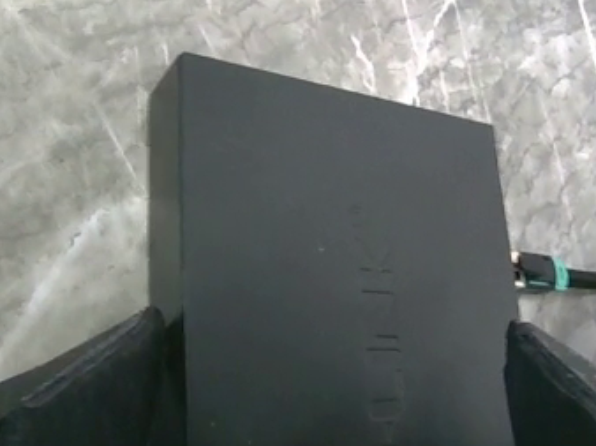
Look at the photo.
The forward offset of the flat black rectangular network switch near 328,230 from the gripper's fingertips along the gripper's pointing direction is 0.029 meters.
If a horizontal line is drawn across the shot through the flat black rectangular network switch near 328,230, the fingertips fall below it.
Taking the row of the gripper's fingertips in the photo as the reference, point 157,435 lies below it.
